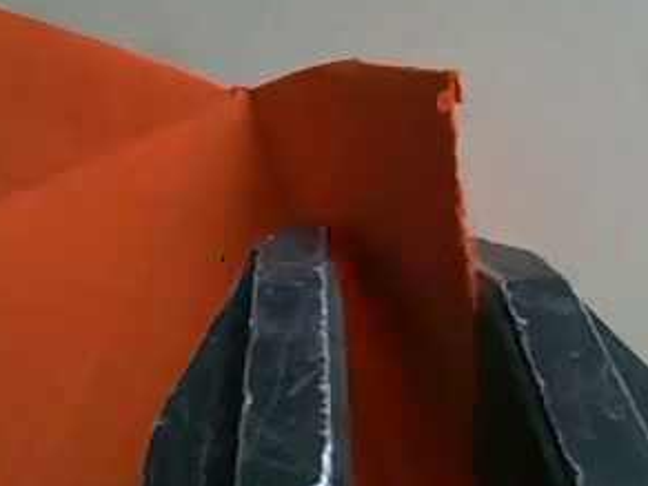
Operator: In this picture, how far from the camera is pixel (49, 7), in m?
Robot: Pixel (49, 7) sits 0.171 m from the camera.
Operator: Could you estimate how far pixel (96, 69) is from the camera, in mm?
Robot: Pixel (96, 69) is at a depth of 152 mm.
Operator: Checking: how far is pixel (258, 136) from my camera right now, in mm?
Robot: The estimated depth of pixel (258, 136) from the camera is 136 mm.
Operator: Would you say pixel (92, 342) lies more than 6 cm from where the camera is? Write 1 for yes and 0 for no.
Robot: 1
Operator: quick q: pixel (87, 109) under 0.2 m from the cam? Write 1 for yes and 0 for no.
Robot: 1
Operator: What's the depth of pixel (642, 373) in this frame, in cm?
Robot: From the lens, pixel (642, 373) is about 7.2 cm away.
